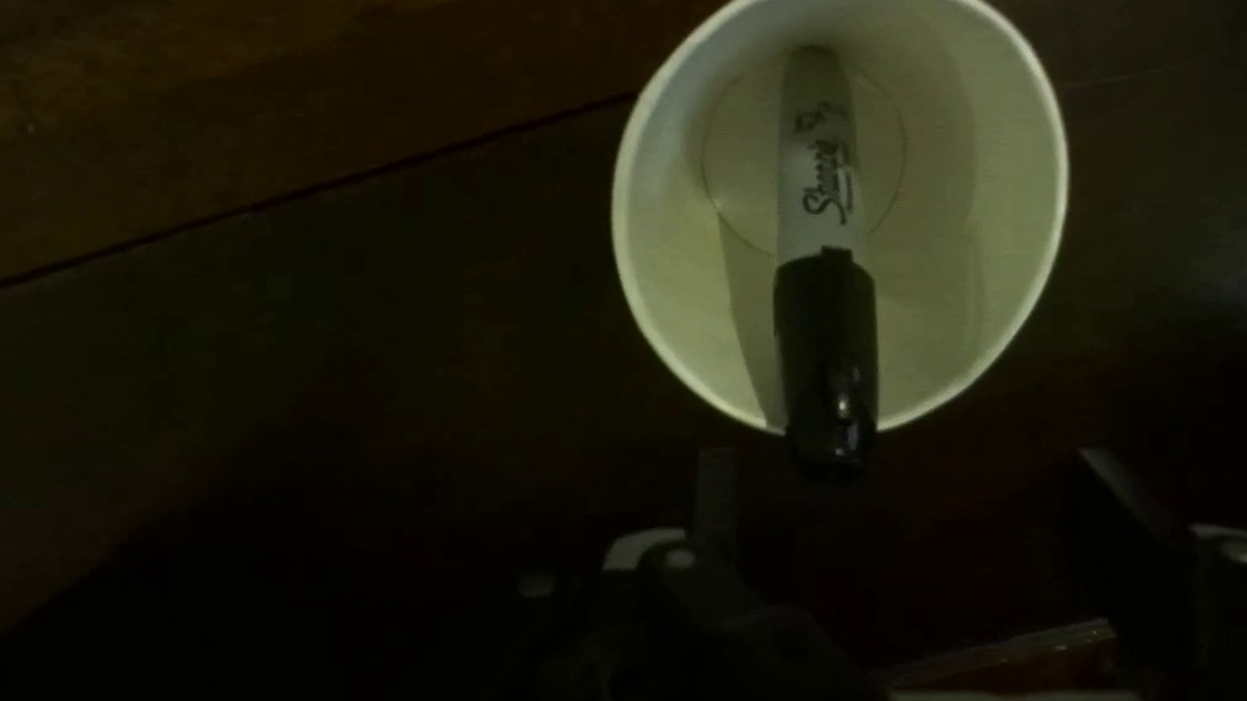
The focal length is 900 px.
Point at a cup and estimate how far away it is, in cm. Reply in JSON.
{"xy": [953, 95], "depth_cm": 20.5}
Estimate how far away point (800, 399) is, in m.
0.180
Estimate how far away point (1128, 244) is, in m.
0.286
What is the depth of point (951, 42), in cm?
17.8
